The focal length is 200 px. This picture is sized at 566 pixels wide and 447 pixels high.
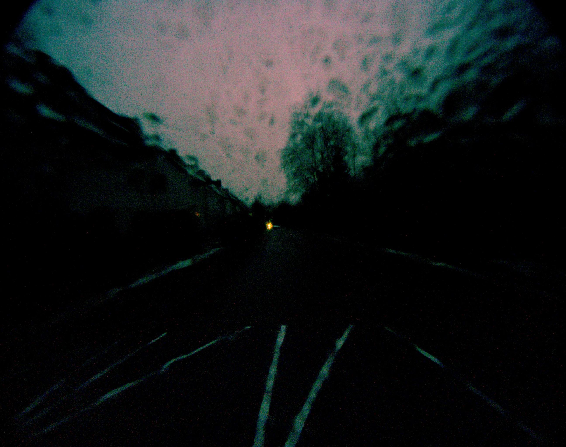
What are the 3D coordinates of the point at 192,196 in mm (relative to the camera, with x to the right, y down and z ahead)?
(-7076, -2274, 15303)

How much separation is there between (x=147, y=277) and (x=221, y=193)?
1899 centimetres

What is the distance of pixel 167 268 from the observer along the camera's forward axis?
23.0 feet

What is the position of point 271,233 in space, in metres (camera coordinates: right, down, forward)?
(-2.12, 1.31, 33.51)

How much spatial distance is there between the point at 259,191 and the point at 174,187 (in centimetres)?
3684

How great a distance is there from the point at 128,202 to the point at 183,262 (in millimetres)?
3949

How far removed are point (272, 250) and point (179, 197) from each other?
8.54 m

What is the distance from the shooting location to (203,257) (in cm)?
902

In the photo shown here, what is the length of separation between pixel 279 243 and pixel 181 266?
1034 centimetres

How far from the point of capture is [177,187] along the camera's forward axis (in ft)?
49.2

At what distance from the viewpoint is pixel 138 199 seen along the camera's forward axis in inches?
544

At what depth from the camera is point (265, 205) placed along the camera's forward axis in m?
51.5

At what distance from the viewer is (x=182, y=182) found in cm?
1498

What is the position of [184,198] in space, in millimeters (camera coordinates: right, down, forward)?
(-7538, -2041, 15046)

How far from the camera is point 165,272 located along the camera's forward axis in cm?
630

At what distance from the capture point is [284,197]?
121 ft

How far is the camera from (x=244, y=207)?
3611cm
